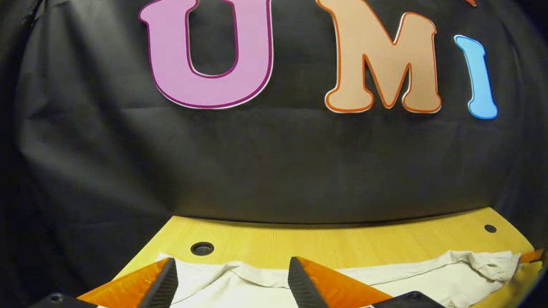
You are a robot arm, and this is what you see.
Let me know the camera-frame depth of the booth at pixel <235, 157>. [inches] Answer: Approx. 19.3 inches.
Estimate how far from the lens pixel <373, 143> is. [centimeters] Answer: Approx. 47.1 centimeters.
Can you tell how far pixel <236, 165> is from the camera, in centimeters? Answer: Approx. 49.7 centimeters.
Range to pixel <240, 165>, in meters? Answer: Approx. 0.497 meters.
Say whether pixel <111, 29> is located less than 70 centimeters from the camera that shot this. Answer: Yes.
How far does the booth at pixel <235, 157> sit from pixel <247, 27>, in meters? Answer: Approx. 0.310 meters.
